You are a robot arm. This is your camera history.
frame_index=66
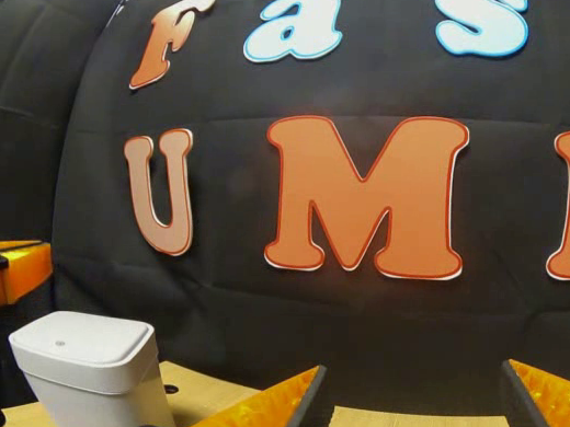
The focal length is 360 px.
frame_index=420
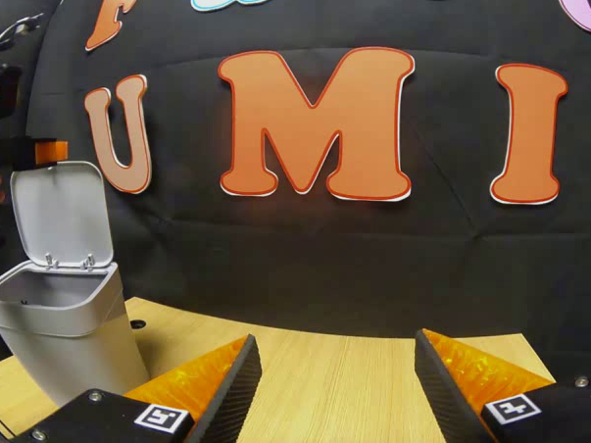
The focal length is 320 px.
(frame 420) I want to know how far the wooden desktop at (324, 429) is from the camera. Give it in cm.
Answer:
39.7 centimetres
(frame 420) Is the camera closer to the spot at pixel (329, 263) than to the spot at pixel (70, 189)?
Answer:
no
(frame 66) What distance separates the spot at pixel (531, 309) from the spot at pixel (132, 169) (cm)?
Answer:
93.9 centimetres
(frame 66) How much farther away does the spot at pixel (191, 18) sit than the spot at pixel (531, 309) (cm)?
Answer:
36.3 centimetres
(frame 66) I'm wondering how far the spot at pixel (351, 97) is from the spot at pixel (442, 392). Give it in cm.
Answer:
66.8 centimetres
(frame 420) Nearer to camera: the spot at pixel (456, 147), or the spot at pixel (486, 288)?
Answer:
the spot at pixel (456, 147)
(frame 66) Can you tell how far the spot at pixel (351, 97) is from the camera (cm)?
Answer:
59.9 centimetres
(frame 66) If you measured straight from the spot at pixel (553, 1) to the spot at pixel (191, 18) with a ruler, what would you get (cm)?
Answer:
90.1 centimetres
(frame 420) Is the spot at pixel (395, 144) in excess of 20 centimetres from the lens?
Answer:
yes
